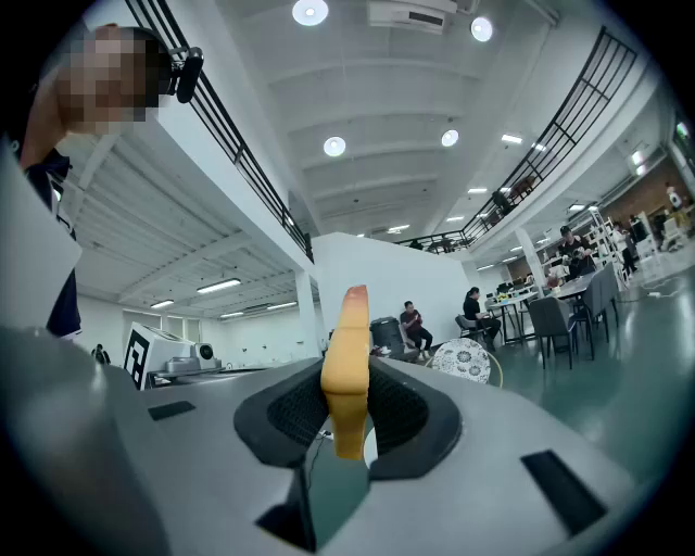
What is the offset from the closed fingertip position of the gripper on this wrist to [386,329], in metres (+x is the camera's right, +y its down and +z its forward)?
(0.719, 0.977, 2.950)

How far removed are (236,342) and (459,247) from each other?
9488mm

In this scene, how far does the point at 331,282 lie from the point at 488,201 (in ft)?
18.07

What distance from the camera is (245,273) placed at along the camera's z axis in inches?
128.60

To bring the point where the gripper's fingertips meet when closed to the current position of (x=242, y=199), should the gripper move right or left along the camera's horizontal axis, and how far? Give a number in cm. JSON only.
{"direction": "left", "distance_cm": 112.5}

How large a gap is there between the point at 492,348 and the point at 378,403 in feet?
12.04

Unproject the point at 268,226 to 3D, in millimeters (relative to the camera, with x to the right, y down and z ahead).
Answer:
(-1088, -678, 2039)

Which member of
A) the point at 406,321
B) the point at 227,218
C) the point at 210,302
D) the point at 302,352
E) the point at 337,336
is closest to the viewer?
the point at 337,336

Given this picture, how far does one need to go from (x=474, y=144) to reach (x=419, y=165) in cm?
192.7

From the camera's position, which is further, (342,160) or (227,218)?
(342,160)

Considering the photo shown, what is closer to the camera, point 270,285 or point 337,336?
point 337,336

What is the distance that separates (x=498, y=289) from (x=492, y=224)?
11.330 ft

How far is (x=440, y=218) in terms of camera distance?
6.16 m

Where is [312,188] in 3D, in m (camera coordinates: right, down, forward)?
(-1.225, -2.914, 4.977)

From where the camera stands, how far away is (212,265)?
2578 mm

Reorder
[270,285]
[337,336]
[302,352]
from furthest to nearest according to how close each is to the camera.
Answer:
1. [302,352]
2. [270,285]
3. [337,336]

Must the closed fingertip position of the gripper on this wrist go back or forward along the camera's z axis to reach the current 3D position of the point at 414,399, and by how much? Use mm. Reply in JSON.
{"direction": "back", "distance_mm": 51}

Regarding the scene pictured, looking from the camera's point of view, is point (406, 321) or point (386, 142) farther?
point (386, 142)

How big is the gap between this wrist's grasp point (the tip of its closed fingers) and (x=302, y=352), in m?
6.11

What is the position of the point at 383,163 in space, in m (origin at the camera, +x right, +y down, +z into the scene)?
(1.107, -3.627, 4.599)

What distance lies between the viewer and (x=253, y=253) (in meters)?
2.65

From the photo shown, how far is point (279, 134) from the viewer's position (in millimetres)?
3017

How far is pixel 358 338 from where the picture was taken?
10.0 centimetres

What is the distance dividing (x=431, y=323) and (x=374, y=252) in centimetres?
217.1

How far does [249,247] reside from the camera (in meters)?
2.44

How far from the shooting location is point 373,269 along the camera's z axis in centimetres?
391.6

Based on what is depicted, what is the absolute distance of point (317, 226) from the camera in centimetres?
571.7
